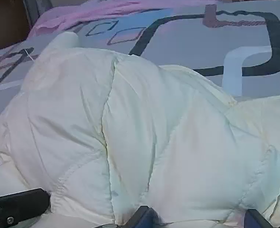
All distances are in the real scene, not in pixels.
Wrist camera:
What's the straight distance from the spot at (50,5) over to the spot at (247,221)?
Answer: About 85.3in, straight-line.
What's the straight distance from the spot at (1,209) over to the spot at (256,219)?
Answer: About 5.2in, straight-line.
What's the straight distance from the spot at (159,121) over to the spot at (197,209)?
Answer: About 1.9in, straight-line.
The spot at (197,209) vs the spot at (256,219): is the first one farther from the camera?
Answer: Yes.
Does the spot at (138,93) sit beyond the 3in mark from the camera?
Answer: Yes.
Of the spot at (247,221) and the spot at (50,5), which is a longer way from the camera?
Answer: the spot at (50,5)
